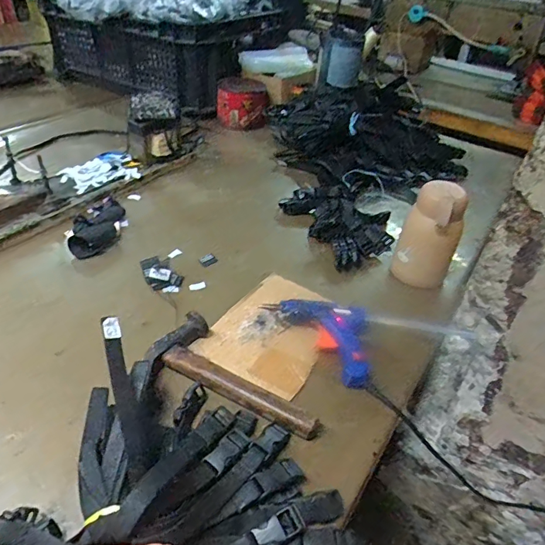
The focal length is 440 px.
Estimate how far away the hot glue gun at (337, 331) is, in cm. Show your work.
Opposite edges: (281, 300), (368, 383)
Actual size ~ 14.1 cm
Size in pixels = sqrt((368 - 281)**2 + (383 - 300)**2) = 120 px
Depth = focal length * actual size / size in pixels = 440 * 14.1 / 120 = 51.7 cm
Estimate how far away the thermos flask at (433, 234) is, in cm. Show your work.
Opposite edges: (452, 182), (410, 286)
Actual size ~ 15.0 cm
Size in pixels = sqrt((452 - 410)**2 + (286 - 182)**2) = 112 px
Depth = focal length * actual size / size in pixels = 440 * 15.0 / 112 = 58.9 cm
